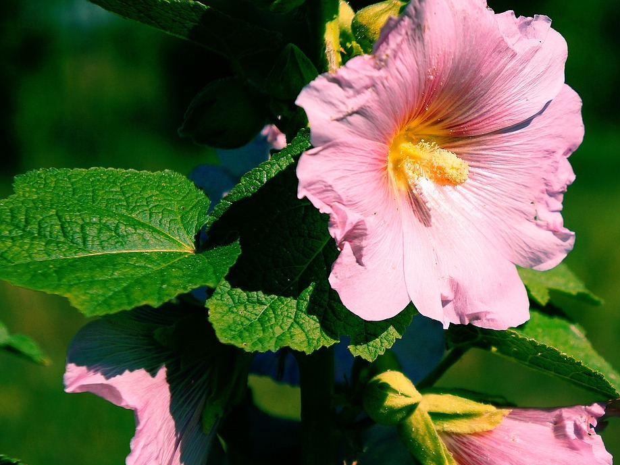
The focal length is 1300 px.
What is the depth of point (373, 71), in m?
0.395
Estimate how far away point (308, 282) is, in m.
0.426
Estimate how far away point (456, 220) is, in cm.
44.4
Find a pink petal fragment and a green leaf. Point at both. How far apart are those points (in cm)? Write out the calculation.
Pink petal fragment: pixel (156, 416), depth ≈ 42.4 cm
Green leaf: pixel (286, 270), depth ≈ 42.6 cm
Offset across the image ≈ 6.4 cm
Depth offset = 42.6 − 42.4 = 0.2 cm
Straight-line distance = √(offset across the image² + depth offset²) = √(6.4² + 0.2²) = 6.4 cm
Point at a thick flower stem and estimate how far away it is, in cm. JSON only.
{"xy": [317, 455], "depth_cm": 46.3}
